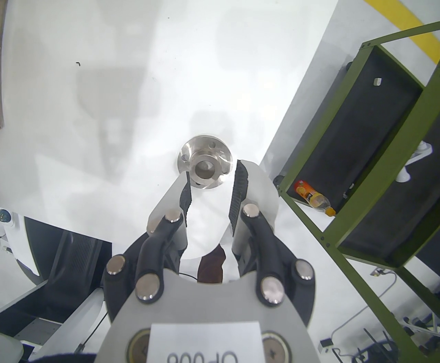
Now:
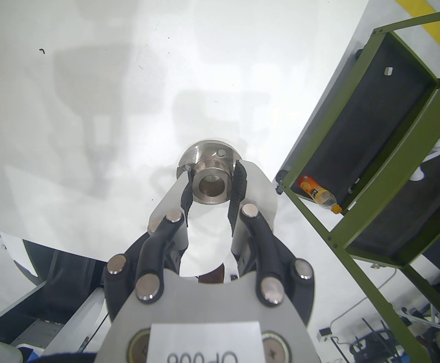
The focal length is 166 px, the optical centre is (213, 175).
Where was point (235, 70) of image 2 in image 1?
[222, 82]
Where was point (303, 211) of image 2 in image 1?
[298, 214]
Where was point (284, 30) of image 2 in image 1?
[258, 52]
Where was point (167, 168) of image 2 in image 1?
[169, 158]
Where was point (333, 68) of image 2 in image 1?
[298, 80]
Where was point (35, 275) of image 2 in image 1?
[37, 274]
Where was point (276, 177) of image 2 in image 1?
[274, 182]
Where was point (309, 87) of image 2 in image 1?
[280, 95]
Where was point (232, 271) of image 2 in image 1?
[231, 277]
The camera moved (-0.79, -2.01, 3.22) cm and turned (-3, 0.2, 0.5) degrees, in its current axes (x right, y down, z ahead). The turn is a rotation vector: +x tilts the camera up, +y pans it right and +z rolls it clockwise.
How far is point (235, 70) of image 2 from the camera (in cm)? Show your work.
Same point in image 1: (222, 82)
Lens distortion: small
With the camera's turn undone = (222, 82) rotated by (3, -0.2, -0.5) degrees = (221, 70)
Parallax in x = 221 - 235 = -14 px
Pixels from centre = 221 - 213 = 8 px
Depth = (focal length · move right - pixels from centre · move ahead) / parallax = (166 · (-0.79) - 8 · 3.22) / (-14) = (-131.14 - 25.76) / (-14) = -156.9 / (-14) = 11.2 cm
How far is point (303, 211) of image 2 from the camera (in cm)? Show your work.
Same point in image 1: (298, 214)
Lens distortion: small
With the camera's turn undone = (298, 214) rotated by (3, -0.2, -0.5) degrees = (297, 204)
Parallax in y = 204 - 211 = -7 px, too small to triangulate
Estimated depth ≈ 56.0 cm
